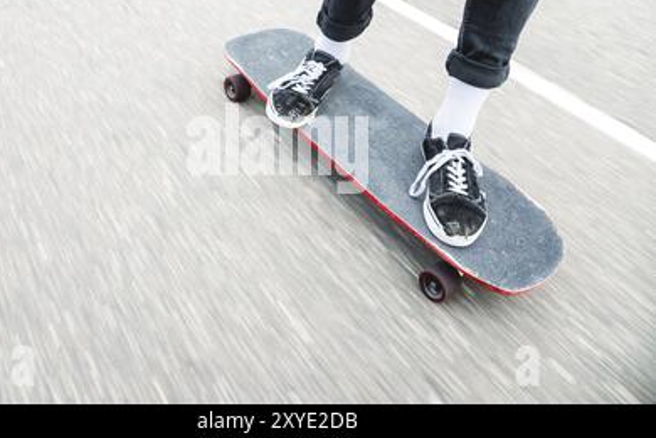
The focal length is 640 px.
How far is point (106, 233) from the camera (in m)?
1.159
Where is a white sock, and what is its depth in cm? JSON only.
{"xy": [460, 110], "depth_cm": 118.5}
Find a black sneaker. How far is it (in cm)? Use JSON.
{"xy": [451, 191], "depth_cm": 114.7}
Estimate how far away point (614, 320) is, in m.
1.097
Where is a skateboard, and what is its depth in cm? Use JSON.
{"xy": [396, 167], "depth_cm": 125.3}
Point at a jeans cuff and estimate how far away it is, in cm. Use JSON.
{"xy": [476, 71], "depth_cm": 112.3}
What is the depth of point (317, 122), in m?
1.345
